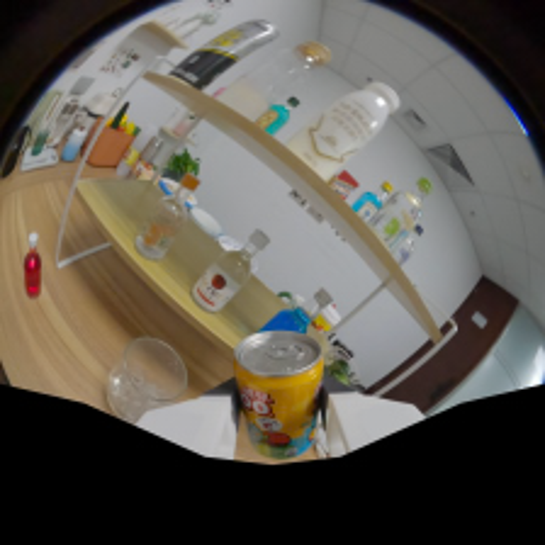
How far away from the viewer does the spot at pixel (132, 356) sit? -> Approximately 0.171 m.
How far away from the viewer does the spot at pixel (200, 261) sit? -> Approximately 0.282 m.
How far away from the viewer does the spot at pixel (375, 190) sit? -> Approximately 1.765 m.
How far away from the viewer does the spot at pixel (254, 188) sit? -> Approximately 1.853 m.
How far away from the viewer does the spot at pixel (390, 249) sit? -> Approximately 0.178 m.
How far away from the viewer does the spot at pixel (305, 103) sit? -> Approximately 1.533 m.
